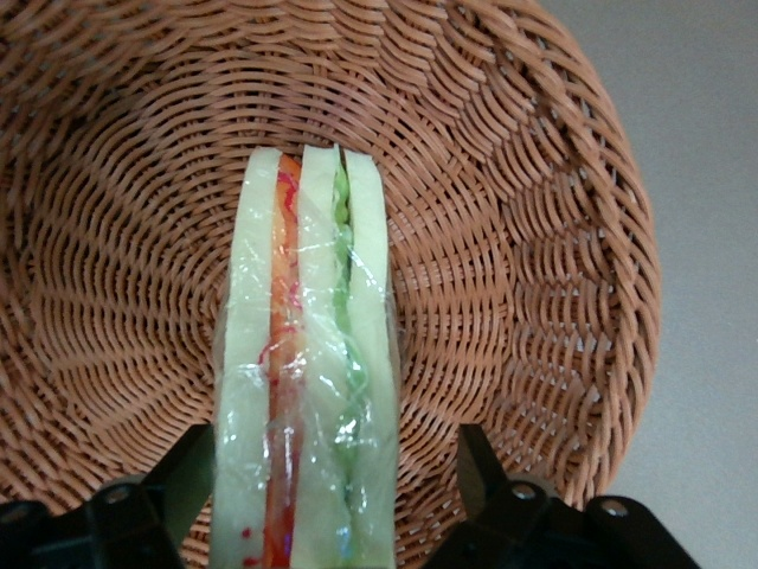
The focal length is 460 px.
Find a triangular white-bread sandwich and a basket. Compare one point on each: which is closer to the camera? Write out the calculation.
Triangular white-bread sandwich: pixel (303, 494), depth ≈ 12.6 cm
Basket: pixel (137, 103), depth ≈ 18.2 cm
Depths: 12.6 < 18.2
Closer: triangular white-bread sandwich
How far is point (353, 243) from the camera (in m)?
0.146
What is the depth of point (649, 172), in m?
0.205
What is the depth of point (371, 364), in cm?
13.5
